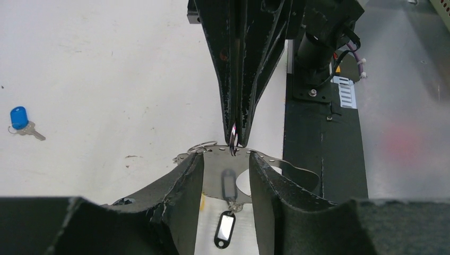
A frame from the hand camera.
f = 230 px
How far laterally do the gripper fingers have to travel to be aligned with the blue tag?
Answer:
left by 33.8 cm
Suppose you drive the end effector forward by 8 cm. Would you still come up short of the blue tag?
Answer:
yes
